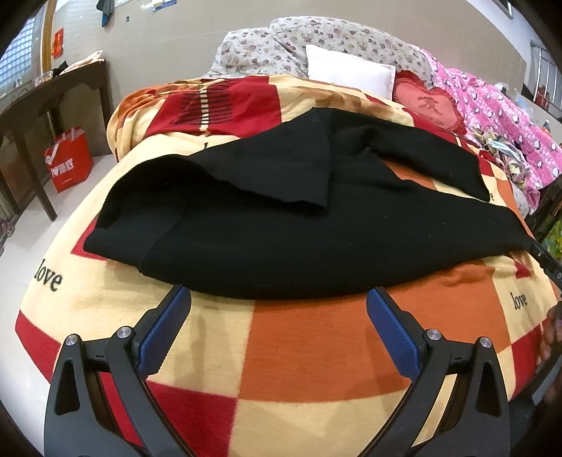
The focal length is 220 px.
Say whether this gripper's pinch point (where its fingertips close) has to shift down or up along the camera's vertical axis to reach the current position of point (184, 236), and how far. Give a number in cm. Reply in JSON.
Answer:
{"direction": "up", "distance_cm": 3.0}

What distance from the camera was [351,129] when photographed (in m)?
0.265

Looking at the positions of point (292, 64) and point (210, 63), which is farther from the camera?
point (210, 63)

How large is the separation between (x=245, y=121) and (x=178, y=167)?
0.199 meters

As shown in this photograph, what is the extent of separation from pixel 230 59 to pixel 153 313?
102.8 centimetres

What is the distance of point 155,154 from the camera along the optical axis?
243 mm

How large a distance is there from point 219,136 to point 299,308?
0.247 m

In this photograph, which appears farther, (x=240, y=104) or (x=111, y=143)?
(x=111, y=143)

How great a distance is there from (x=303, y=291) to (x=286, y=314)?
1.8 centimetres

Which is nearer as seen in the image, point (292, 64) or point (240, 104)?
point (240, 104)

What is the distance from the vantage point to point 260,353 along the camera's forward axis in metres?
0.107

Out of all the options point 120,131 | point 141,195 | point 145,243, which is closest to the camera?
point 145,243

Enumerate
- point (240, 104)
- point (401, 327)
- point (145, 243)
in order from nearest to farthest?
point (401, 327) < point (145, 243) < point (240, 104)

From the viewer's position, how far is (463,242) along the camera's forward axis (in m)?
0.164

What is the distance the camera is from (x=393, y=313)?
0.082 m

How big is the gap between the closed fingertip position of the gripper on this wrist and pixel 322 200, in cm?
7.9

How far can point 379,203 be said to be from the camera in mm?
190

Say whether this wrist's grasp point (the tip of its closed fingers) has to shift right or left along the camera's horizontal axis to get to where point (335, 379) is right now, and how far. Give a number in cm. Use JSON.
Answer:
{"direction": "right", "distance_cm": 3.2}

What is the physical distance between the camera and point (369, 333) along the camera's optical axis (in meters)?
0.117

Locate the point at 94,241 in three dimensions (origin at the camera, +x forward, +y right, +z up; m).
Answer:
(0.112, -0.130, -0.008)

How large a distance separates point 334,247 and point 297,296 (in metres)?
0.044

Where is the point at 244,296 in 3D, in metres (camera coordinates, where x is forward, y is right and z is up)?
(0.125, -0.020, -0.040)

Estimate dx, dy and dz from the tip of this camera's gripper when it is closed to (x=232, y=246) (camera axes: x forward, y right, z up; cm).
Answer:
(0.7, -3.0, 2.4)

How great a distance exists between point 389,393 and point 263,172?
191 millimetres

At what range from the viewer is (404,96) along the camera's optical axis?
71.1 centimetres

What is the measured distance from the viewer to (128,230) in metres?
0.125

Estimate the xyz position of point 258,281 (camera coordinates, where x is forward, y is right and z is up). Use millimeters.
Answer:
(126, -12, -31)
